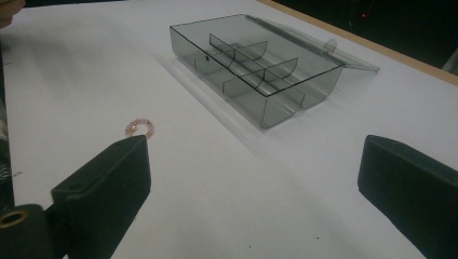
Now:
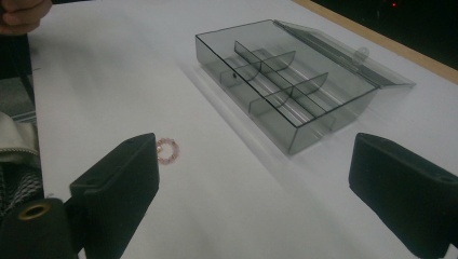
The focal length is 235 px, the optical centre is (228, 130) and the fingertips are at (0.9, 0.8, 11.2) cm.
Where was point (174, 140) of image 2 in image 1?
[149, 120]
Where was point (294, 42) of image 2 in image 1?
[265, 34]
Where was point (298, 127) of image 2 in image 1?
[267, 97]
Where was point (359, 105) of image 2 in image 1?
[326, 83]
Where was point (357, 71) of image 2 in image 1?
[323, 53]
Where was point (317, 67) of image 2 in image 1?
[288, 57]
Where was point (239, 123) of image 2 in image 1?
[214, 105]
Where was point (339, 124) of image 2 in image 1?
[310, 102]
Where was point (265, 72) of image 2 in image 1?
[239, 61]
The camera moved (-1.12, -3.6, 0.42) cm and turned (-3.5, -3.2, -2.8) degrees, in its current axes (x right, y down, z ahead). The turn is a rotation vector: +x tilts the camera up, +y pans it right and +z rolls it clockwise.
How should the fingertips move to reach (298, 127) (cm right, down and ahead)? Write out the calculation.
In image 1: (267, 97)
Lens distortion: small
Corrected for the turn = (267, 97) rotated by (3.5, 3.2, 2.8) degrees = (283, 84)
Parallax in y = 84 - 127 = -43 px
Pixels from centre = 84 - 130 = -46 px
Depth = (focal length * move down - pixels from centre * move ahead) / parallax = (235 * (-3.6) - (-46) * 0.42) / (-43) = (-846 - (-19.32)) / (-43) = -826.68 / (-43) = 19.2 cm
Right of the camera = (x - centre x) * depth / focal length = (298 - 228) * 19.2 / 235 = 5.7 cm
Down from the camera = (y - centre y) * depth / focal length = (127 - 130) * 19.2 / 235 = -0.2 cm
Offset = (right, down, depth) - fingertips = (5.7, -0.2, 19.2) - (0.9, 0.8, 11.2) = (4.8, -1.0, 8.0) cm
Between the fingers? no
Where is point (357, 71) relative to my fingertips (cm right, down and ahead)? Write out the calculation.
In image 1: (323, 53)
Lens distortion: small
Corrected for the turn = (323, 53) rotated by (3.5, 3.2, 2.8) degrees = (345, 40)
Parallax in y = 40 - 71 = -31 px
Pixels from centre = 40 - 130 = -90 px
Depth = (focal length * move down - pixels from centre * move ahead) / parallax = (235 * (-3.6) - (-90) * 0.42) / (-31) = (-846 - (-37.8)) / (-31) = -808.2 / (-31) = 26.1 cm
Right of the camera = (x - centre x) * depth / focal length = (357 - 228) * 26.1 / 235 = 14.3 cm
Down from the camera = (y - centre y) * depth / focal length = (71 - 130) * 26.1 / 235 = -6.6 cm
Offset = (right, down, depth) - fingertips = (14.3, -6.6, 26.1) - (0.9, 0.8, 11.2) = (13.4, -7.4, 14.9) cm
Between the fingers? no
